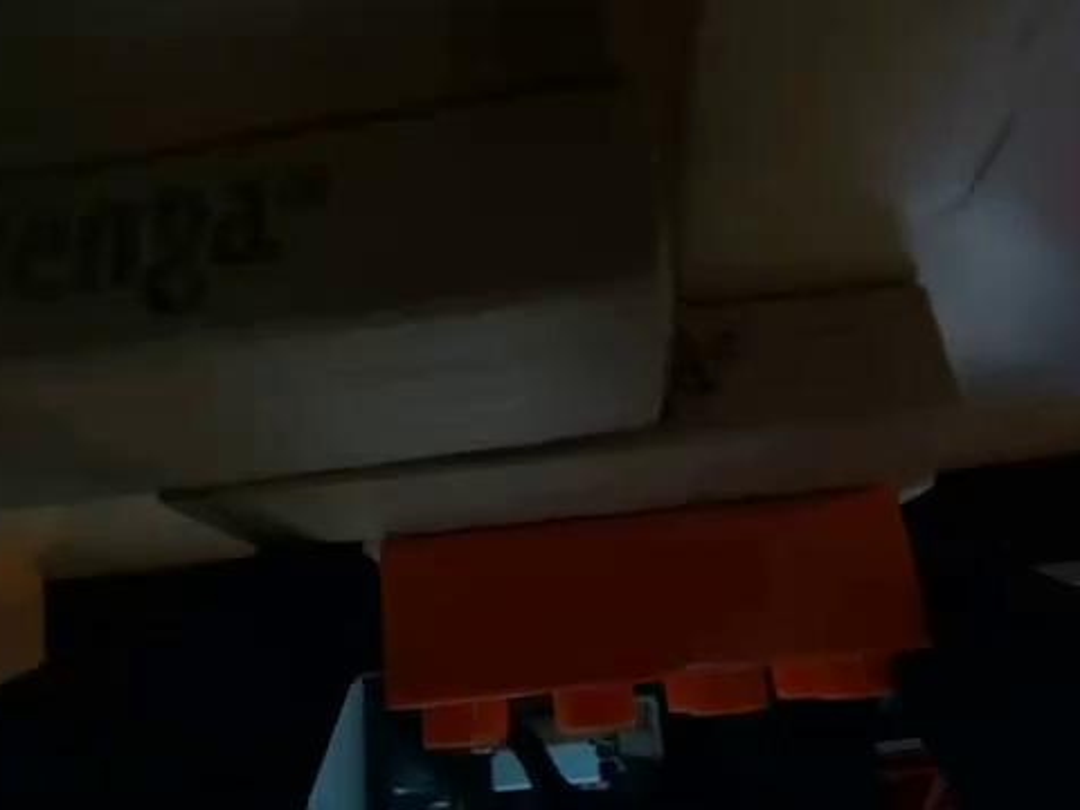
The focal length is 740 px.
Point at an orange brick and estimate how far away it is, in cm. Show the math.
Position in the image: (644, 597)
Edge pixels: (383, 625), (911, 570)
Span in the image = sqrt((911 - 383)^2 + (625 - 570)^2) = 531 px
Actual span: about 6.5 cm
Depth = focal length * actual span / span in the image = 740 * 6.5 / 531 = 9.1 cm
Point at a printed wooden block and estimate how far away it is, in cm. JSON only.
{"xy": [250, 248], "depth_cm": 4.3}
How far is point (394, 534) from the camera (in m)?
0.092
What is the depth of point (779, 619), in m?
0.088
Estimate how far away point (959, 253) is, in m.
0.066
